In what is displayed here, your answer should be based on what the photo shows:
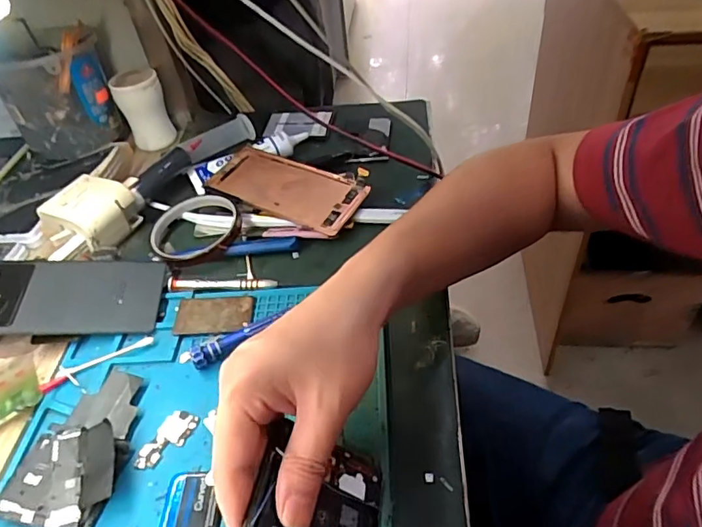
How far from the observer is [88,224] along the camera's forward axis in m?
0.451

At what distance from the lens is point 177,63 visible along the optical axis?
57.0 centimetres

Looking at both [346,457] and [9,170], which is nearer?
[346,457]

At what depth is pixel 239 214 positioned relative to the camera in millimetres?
485

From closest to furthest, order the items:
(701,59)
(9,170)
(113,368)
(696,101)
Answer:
(696,101) → (113,368) → (9,170) → (701,59)

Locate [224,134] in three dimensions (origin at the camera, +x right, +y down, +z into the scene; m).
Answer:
(-0.144, -0.147, 0.583)

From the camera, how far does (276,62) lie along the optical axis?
793mm

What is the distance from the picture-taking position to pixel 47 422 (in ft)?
1.152

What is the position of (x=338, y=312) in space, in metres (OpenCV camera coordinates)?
(-0.006, 0.025, 0.263)

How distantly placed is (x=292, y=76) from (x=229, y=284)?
539mm

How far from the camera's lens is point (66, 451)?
0.329 metres

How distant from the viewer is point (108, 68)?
58.6 centimetres

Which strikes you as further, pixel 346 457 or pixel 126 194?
pixel 126 194

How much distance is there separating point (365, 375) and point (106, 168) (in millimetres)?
394

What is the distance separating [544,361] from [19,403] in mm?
1077

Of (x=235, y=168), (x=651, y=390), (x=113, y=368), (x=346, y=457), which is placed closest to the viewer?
(x=346, y=457)

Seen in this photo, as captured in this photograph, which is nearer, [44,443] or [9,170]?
[44,443]

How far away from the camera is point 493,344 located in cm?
120.5

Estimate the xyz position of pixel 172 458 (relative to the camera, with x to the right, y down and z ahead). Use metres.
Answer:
(-0.115, 0.125, 0.329)

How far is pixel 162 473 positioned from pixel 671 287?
1083 mm

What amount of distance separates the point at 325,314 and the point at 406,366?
0.118m

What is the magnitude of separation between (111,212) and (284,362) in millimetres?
299

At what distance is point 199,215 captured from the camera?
493 millimetres
